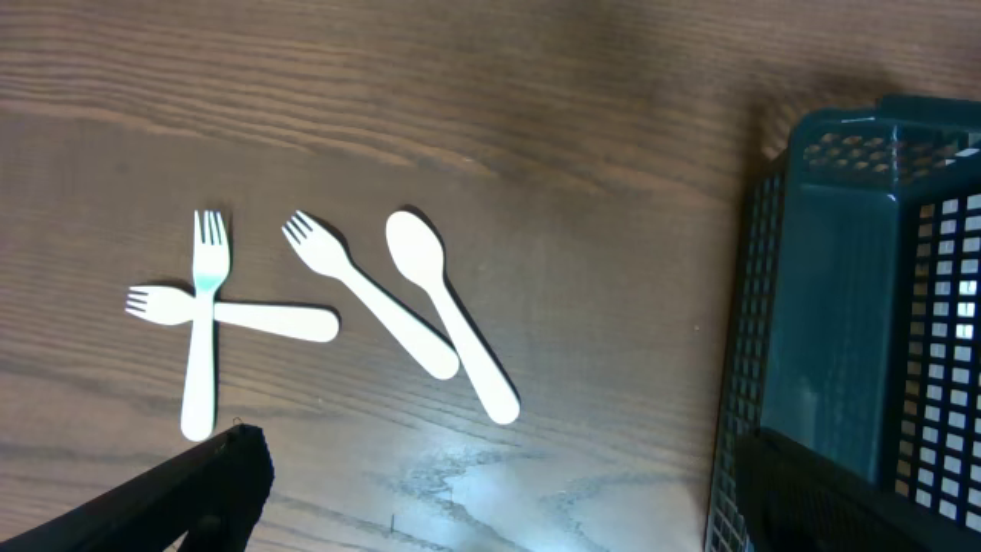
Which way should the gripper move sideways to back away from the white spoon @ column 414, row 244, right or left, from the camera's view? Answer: right
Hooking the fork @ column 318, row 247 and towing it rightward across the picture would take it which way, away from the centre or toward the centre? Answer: toward the centre
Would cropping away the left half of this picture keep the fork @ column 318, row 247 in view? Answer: no
